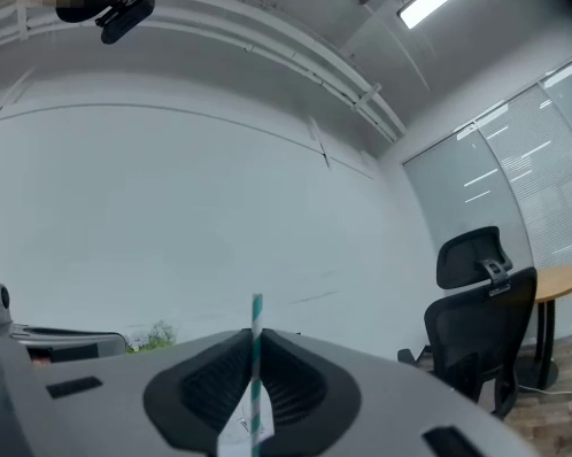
Where in the image can you see a green-and-white striped straw?
255,379
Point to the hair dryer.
The camera can't see the hair dryer from here.
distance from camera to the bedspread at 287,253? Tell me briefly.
I don't see any bedspread in this image.
